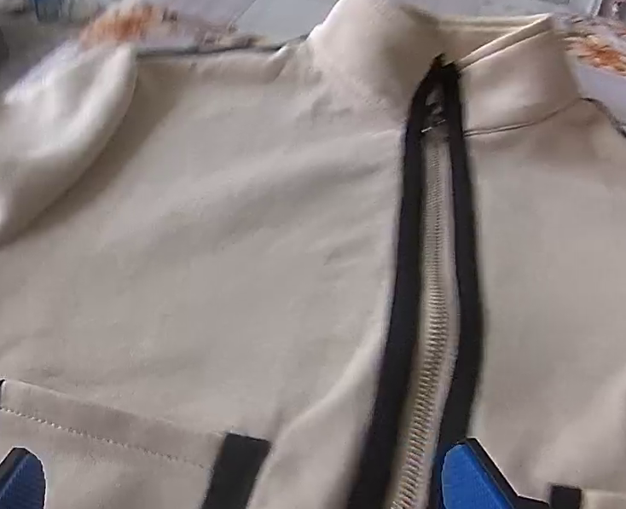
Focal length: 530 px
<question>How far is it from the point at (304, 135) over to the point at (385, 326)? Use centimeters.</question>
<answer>It's about 12.5 centimetres.</answer>
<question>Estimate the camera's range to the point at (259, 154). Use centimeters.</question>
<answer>Estimated at 26.6 centimetres.</answer>
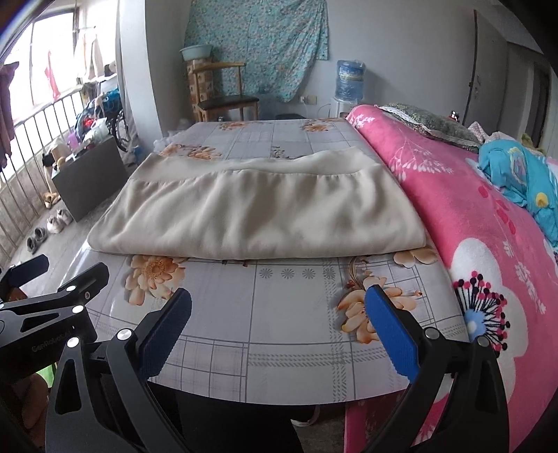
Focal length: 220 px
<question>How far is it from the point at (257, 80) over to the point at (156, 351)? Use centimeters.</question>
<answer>It's about 213.2 centimetres.</answer>
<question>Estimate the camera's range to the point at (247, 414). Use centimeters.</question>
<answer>Estimated at 13.7 centimetres.</answer>
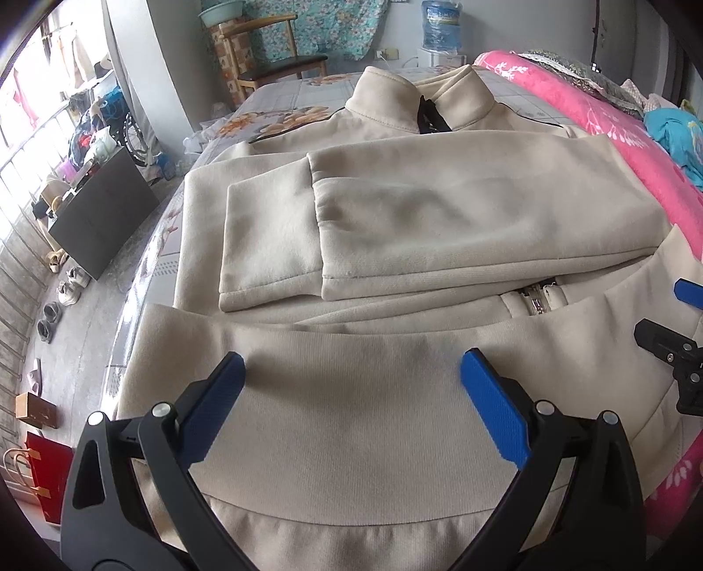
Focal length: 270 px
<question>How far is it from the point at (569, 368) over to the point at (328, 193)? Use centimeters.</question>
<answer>It's about 17.1 centimetres.</answer>
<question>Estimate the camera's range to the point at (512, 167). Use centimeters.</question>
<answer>Estimated at 18.8 centimetres.</answer>
